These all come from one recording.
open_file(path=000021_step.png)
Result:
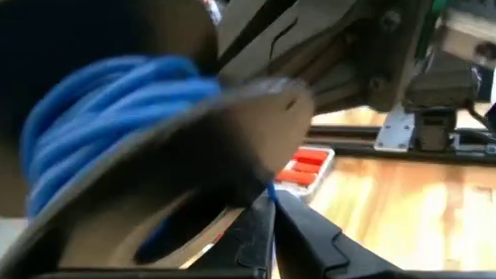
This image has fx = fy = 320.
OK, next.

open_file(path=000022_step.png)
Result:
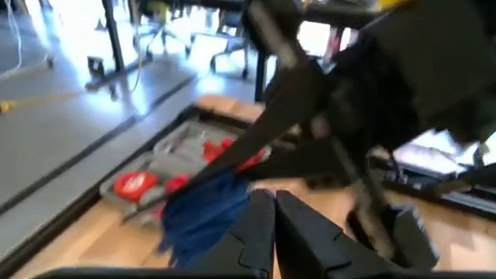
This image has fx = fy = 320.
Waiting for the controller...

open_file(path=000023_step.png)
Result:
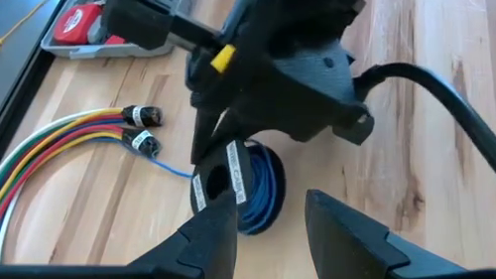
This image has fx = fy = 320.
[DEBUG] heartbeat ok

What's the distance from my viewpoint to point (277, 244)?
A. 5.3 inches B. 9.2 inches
B
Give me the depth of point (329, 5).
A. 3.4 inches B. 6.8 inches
B
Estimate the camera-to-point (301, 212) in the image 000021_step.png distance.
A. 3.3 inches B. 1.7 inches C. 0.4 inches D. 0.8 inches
A
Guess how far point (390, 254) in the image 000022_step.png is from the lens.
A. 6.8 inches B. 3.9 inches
A
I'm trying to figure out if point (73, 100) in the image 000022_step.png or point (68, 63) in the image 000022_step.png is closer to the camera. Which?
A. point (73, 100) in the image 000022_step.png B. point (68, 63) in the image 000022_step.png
A
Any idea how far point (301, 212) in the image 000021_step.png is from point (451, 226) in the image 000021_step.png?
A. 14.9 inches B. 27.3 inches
A
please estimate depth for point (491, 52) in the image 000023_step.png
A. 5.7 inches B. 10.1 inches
B
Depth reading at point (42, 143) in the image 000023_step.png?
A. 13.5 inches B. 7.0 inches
A
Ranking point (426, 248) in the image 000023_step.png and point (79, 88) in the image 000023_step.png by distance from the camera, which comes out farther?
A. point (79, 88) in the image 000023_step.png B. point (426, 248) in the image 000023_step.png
A
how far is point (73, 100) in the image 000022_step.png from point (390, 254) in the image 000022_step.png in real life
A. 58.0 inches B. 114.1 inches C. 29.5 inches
B
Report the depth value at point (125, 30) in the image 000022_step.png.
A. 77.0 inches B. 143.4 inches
B
